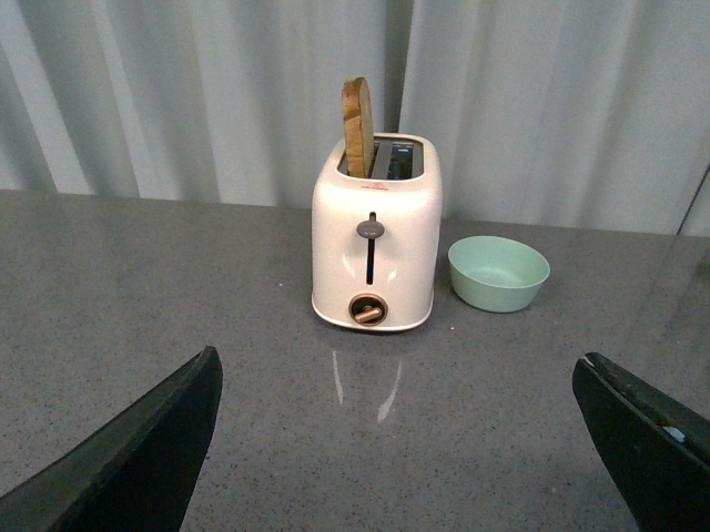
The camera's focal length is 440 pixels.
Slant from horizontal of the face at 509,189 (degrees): 83°
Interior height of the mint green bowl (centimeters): 4.2 cm
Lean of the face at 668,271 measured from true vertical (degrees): 90°
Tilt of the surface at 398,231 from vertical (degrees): 4°
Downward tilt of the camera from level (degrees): 30°
